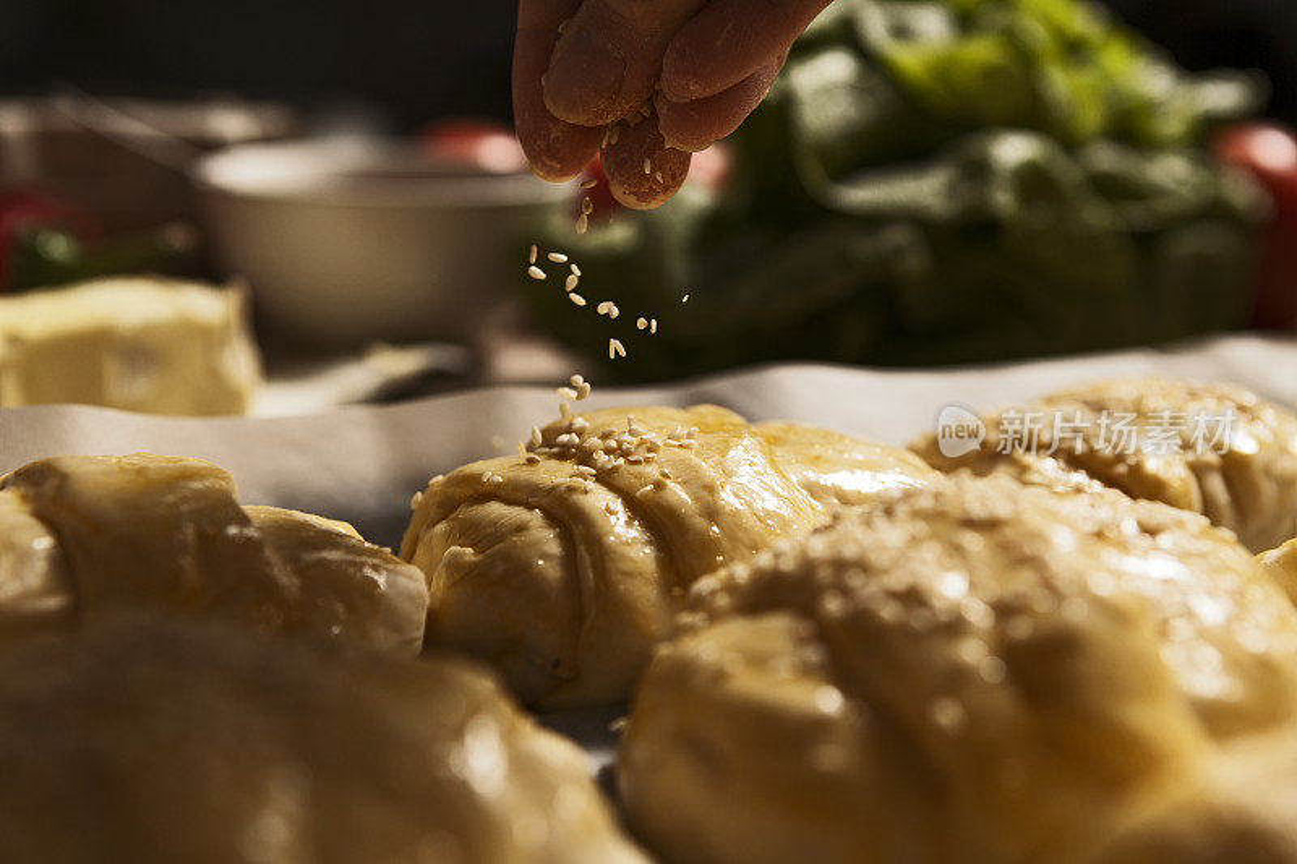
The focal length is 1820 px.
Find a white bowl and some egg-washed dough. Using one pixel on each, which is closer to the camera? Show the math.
White bowl: pixel (367, 237), depth ≈ 53.3 cm
Egg-washed dough: pixel (620, 537), depth ≈ 31.7 cm
Compare the depths: 31.7 < 53.3
Closer: egg-washed dough
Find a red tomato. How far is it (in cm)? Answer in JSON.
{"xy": [475, 145], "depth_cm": 72.4}
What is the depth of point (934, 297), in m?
0.54
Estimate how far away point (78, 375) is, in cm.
47.6
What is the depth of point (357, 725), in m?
0.25
